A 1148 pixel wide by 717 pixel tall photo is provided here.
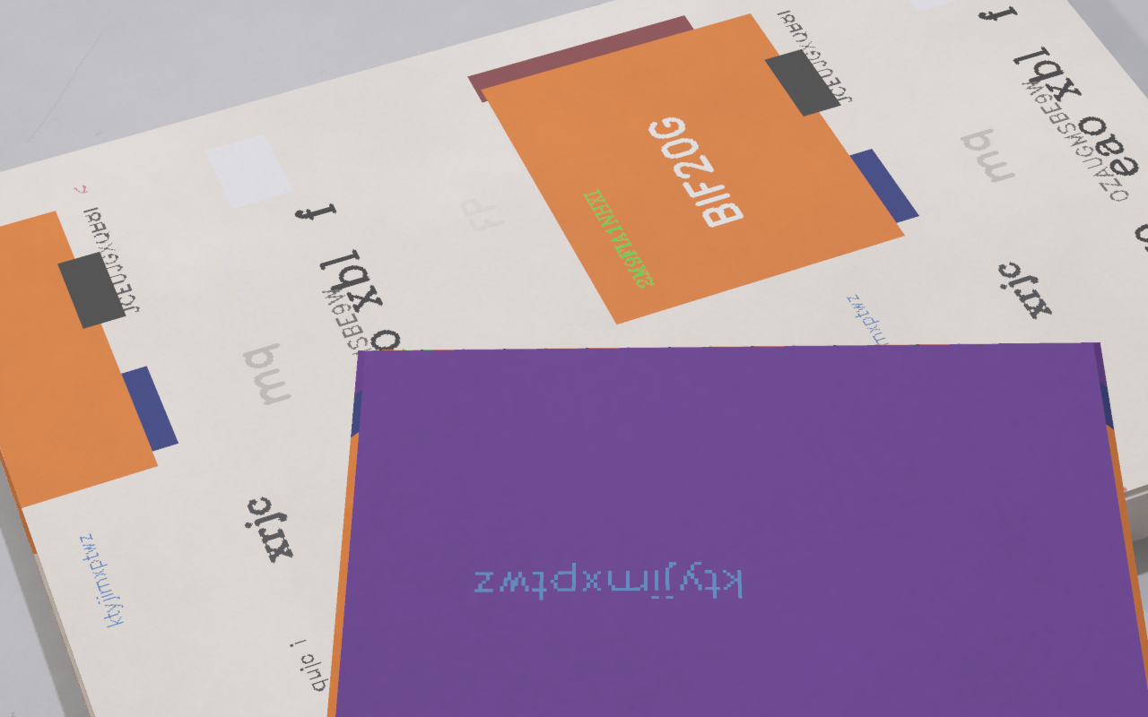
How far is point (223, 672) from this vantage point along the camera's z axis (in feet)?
1.514

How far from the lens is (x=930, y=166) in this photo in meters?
0.538

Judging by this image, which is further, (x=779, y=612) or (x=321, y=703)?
(x=321, y=703)

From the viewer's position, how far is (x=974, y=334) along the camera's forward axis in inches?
20.01

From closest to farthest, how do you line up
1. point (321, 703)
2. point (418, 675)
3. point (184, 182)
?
1. point (418, 675)
2. point (321, 703)
3. point (184, 182)

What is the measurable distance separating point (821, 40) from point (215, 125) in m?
0.120

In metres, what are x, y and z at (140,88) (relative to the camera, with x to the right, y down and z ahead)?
(-0.088, -0.055, 0.580)

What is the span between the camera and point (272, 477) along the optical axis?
0.490 m

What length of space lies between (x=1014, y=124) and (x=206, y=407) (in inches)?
6.45

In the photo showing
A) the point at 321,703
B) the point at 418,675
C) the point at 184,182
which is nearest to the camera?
the point at 418,675

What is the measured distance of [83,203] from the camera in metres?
0.538

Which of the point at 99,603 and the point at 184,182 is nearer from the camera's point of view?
the point at 99,603

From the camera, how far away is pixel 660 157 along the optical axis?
0.542 meters

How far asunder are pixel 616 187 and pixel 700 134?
0.021 m

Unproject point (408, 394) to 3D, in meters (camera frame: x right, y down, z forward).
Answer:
(-0.015, 0.003, 0.252)

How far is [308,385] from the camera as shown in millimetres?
504

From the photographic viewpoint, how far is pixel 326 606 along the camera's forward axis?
47.0 centimetres

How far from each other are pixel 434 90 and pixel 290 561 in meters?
0.119

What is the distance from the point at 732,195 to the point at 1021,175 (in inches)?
2.14

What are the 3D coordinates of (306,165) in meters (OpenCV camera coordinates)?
(-0.051, -0.037, 0.543)

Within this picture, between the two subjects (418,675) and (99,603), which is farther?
(99,603)

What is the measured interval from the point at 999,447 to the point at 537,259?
0.283 m

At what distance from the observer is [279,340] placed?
512 millimetres
